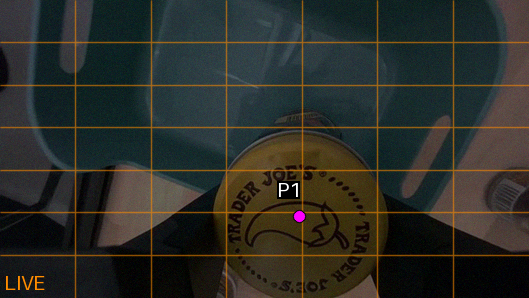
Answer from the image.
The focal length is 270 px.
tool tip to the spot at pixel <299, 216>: 41 mm
